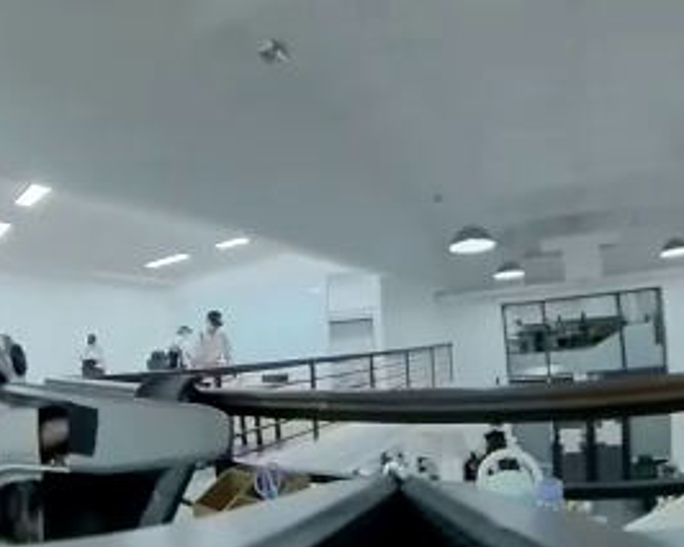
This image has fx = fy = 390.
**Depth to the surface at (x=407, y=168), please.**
4.86 m

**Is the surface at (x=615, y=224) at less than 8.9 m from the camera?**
yes

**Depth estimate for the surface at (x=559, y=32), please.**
2.66 m

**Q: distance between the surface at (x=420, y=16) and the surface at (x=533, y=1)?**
0.90 m

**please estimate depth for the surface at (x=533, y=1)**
2.44 m

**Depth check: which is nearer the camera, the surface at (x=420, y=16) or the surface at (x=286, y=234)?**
the surface at (x=420, y=16)

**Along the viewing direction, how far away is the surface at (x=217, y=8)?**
2.65 m

